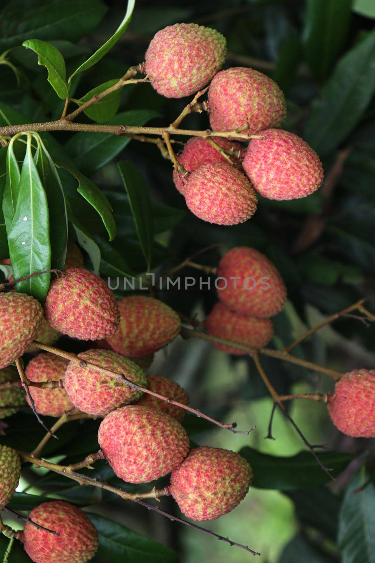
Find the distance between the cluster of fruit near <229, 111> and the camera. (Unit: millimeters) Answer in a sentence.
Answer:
The camera is separated from the cluster of fruit near <229, 111> by 329 mm.
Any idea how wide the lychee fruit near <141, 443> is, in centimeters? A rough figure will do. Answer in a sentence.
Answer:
From the image, the width of the lychee fruit near <141, 443> is estimated at 3 cm.
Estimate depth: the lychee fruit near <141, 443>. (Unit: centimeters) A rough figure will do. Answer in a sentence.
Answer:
In this image, the depth of the lychee fruit near <141, 443> is roughly 31 cm.
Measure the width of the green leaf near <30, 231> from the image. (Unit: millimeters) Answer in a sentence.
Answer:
The width across the green leaf near <30, 231> works out to 16 mm.
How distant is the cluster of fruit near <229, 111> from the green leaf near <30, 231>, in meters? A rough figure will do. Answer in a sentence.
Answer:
The 3D distance between the green leaf near <30, 231> and the cluster of fruit near <229, 111> comes to 0.09 m.
